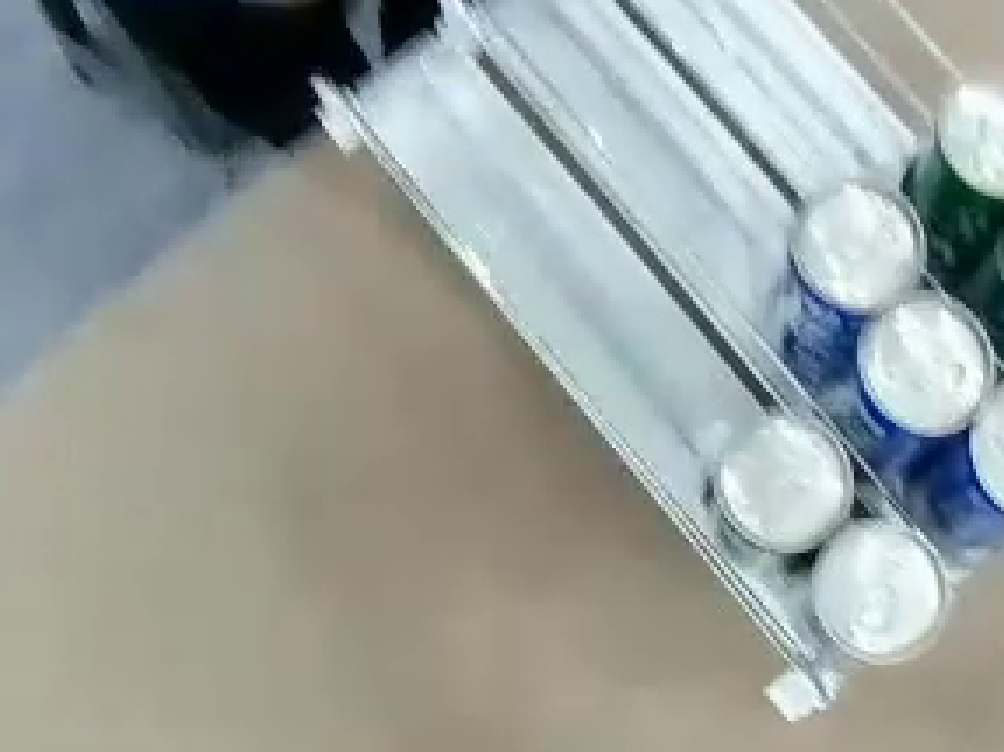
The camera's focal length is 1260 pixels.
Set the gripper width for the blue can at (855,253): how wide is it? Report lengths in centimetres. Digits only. 4.1
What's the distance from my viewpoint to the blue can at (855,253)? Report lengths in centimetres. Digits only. 46.7
